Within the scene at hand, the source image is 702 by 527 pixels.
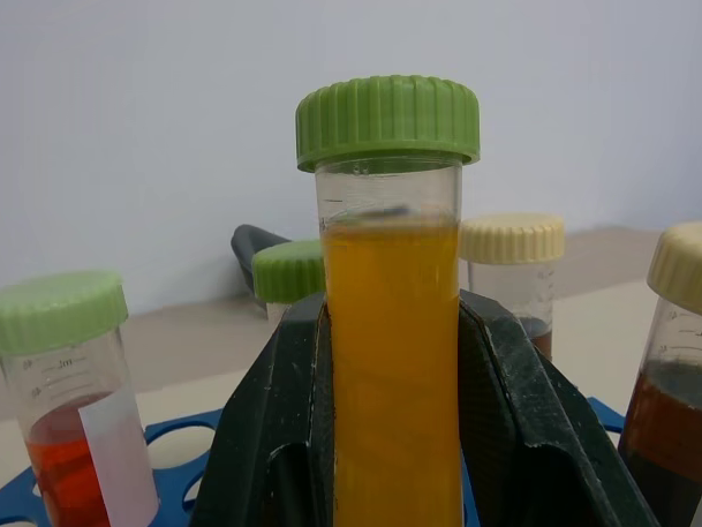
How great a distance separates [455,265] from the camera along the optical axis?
8.5 cm

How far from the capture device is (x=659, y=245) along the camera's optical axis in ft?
0.314

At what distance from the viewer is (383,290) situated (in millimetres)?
79

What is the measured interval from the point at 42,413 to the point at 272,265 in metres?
0.077

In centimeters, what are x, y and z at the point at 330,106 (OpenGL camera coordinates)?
(-0.3, 2.6, -7.5)

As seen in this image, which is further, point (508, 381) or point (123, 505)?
point (123, 505)

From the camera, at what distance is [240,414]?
65 millimetres

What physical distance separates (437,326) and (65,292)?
0.330 ft

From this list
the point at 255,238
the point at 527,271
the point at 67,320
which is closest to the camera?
the point at 67,320

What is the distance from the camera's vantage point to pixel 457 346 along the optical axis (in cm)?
8.5

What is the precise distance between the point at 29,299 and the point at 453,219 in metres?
0.109

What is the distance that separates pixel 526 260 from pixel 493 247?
0.036ft

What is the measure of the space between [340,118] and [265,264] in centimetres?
5.2

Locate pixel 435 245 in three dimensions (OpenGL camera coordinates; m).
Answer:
(0.015, 0.003, -0.080)

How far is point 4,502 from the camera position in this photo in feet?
0.496

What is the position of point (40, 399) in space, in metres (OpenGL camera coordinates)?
(-0.083, -0.037, -0.120)

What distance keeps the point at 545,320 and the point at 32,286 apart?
16.0cm

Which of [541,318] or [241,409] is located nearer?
[241,409]

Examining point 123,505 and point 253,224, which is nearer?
point 123,505

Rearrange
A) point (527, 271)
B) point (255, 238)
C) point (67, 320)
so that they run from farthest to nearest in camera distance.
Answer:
point (255, 238)
point (527, 271)
point (67, 320)

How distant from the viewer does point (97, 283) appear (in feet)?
0.417

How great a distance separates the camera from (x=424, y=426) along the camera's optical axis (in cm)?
8.2

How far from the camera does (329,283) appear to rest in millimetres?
90
